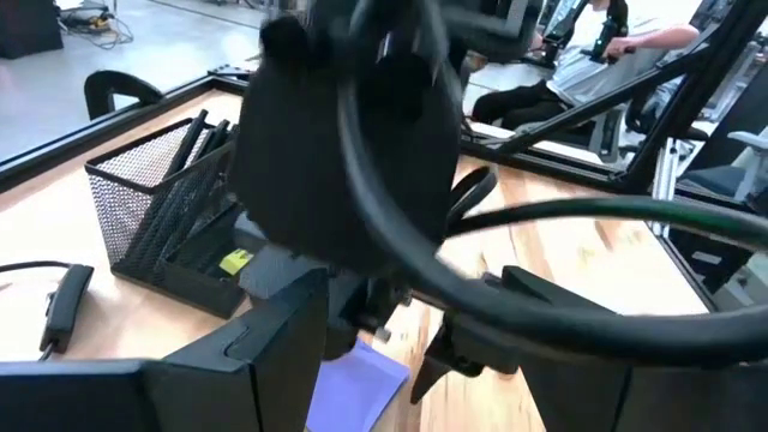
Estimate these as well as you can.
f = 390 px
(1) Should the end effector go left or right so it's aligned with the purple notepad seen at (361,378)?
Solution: Left.
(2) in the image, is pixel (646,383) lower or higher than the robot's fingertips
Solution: Lower.
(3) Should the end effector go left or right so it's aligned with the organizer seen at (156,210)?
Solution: Left.
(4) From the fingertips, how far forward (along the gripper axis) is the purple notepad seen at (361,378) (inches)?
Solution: 5.2 in.
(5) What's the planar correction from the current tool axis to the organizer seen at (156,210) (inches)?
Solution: 6.7 in left and 1.2 in down.
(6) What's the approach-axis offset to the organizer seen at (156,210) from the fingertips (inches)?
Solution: 6.2 in.
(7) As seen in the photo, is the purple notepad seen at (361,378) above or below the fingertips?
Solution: Below.
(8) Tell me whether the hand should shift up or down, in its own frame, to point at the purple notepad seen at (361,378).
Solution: Down.
